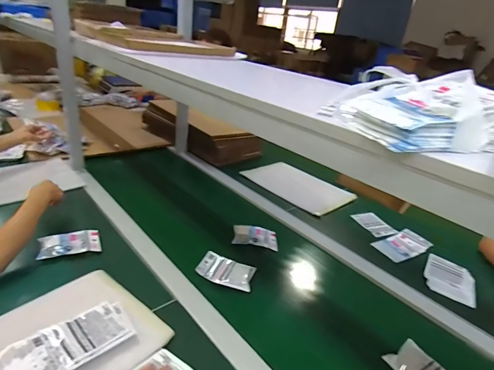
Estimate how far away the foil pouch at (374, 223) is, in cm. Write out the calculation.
Opposite edges: (350, 215), (398, 231)
Real size ≈ 17.4 cm
Size in the image = √((398 - 350)² + (231 - 215)²) = 51 px
Focal length ≈ 330 px
Distance from the camera = focal length · real size / size in the image = 330 · 17.4 / 51 = 112.6 cm
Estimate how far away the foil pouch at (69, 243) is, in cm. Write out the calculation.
Opposite edges: (39, 248), (100, 240)
Real size ≈ 15.5 cm
Size in the image = √((100 - 39)² + (248 - 240)²) = 62 px
Distance from the camera = focal length · real size / size in the image = 330 · 15.5 / 62 = 82.5 cm
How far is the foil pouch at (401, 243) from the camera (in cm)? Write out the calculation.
Opposite edges: (370, 244), (432, 245)
Real size ≈ 19.5 cm
Size in the image = √((432 - 370)² + (245 - 244)²) = 62 px
Distance from the camera = focal length · real size / size in the image = 330 · 19.5 / 62 = 103.8 cm
